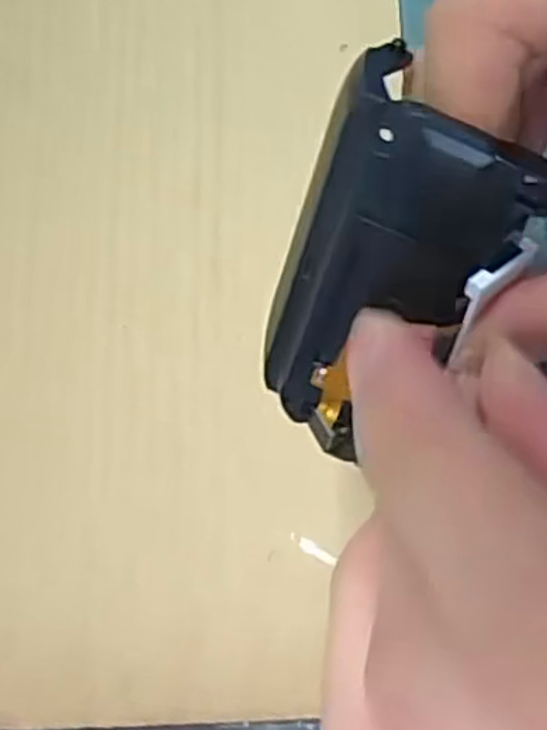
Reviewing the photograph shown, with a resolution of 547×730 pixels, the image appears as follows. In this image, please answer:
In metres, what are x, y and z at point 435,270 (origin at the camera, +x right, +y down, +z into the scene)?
(0.028, -0.016, 0.136)

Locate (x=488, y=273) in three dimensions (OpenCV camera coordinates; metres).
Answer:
(0.036, -0.015, 0.131)

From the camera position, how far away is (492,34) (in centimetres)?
12.1

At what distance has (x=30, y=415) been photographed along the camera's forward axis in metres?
0.27

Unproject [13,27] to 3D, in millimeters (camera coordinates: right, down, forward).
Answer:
(-86, -116, 295)

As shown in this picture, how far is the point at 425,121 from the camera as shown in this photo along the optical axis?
123 mm

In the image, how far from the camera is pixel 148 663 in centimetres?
25.3

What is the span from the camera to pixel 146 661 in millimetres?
253

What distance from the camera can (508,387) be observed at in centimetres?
11.9

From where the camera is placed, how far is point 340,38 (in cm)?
26.9

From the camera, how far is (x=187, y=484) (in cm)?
25.8

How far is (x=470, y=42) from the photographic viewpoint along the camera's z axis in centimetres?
12.3
